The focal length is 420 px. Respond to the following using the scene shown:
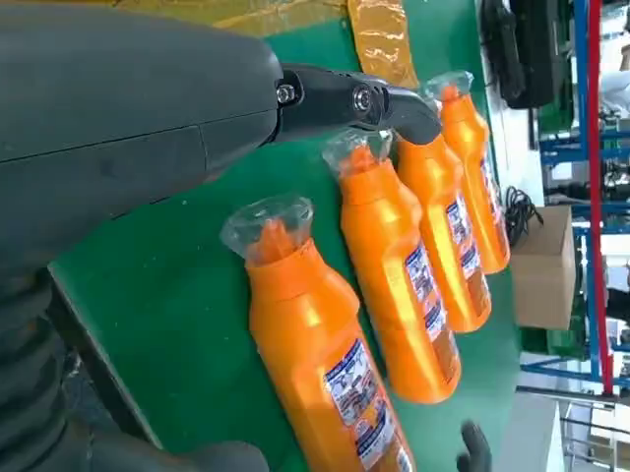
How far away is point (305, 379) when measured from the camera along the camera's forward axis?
0.29 meters

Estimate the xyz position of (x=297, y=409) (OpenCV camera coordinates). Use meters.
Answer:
(-0.012, 0.123, 0.299)

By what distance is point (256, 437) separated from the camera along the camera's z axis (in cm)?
30.6

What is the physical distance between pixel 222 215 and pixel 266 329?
3.17 inches

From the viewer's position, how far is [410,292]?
384 millimetres

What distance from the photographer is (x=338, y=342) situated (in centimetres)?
28.7

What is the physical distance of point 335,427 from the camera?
0.30m

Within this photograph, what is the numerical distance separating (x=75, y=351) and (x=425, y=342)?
30.2 cm

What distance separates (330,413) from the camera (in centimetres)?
29.7

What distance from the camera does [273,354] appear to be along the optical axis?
0.934 feet

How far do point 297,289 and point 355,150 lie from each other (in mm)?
128

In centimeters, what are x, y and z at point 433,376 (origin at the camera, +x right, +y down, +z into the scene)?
(12.1, 14.3, 42.2)

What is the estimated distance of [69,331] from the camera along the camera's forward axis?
0.695ft

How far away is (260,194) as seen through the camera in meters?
0.31

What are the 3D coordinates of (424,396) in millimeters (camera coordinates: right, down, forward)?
(116, 170, 437)
